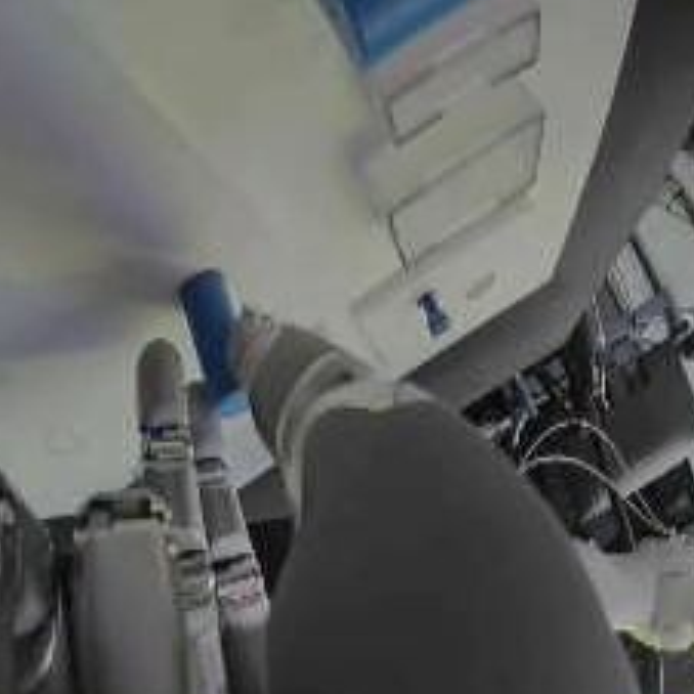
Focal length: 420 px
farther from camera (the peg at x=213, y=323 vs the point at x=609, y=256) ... point at x=609, y=256
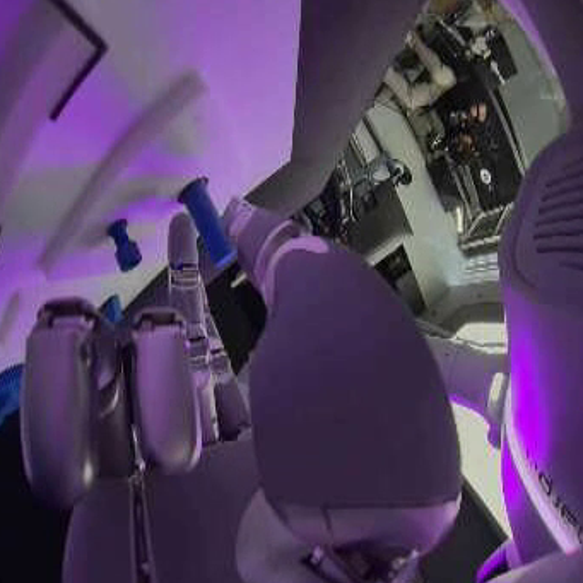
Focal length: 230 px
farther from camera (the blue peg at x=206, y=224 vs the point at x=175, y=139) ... blue peg at x=206, y=224
